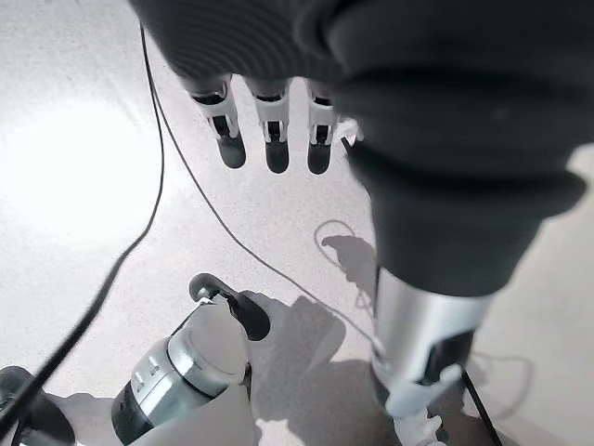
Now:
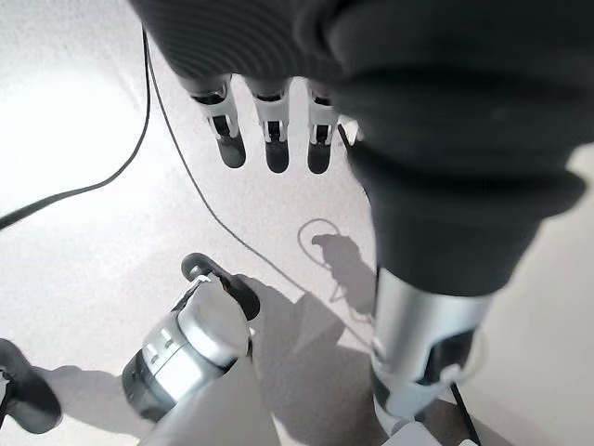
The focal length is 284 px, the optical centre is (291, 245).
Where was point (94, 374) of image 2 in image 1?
[106, 401]
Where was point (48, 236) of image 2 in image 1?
[58, 264]
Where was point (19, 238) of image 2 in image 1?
[29, 267]
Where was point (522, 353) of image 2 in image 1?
[552, 367]
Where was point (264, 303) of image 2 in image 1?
[275, 320]
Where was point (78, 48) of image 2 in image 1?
[81, 79]
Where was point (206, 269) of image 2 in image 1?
[214, 290]
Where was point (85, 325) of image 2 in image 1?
[96, 351]
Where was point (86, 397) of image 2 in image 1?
[99, 424]
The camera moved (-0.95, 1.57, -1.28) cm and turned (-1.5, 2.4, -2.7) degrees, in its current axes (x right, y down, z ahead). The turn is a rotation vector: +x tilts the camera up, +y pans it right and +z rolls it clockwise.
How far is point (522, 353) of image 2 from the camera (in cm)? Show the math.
In image 1: (552, 367)
Lens distortion: small
With the camera's turn undone = (552, 367) rotated by (1.5, -2.4, 2.7) degrees = (523, 365)
Shift in y = 365 - 353 = 12 px
Pixels from centre = 365 - 245 = 120 px
Depth = (focal length * move down - pixels from centre * move ahead) / shift = (284 * 1.57 - 120 * (-1.28)) / 12 = (445.88 - (-153.6)) / 12 = 599.48 / 12 = 50.0 cm
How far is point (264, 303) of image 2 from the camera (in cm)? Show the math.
In image 1: (275, 320)
Lens distortion: small
With the camera's turn undone = (275, 320) rotated by (1.5, -2.4, 2.7) degrees = (260, 311)
Shift in y = 311 - 303 = 8 px, too small to triangulate
Estimated depth ≈ 63.3 cm
